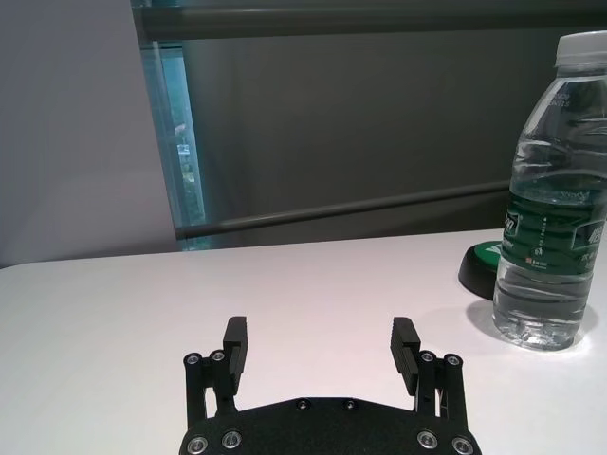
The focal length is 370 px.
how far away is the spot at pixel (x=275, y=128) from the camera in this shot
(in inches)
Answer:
Close to 34.8 in.
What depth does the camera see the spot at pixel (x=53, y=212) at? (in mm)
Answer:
I'd estimate 493 mm.
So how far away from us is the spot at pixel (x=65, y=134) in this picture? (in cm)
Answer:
46.1 cm or so.
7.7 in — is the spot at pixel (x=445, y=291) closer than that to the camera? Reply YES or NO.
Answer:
NO
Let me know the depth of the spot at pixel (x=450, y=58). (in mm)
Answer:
The camera is 894 mm from the spot at pixel (x=450, y=58).
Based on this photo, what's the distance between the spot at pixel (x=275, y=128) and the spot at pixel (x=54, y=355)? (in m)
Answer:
roughly 0.680 m
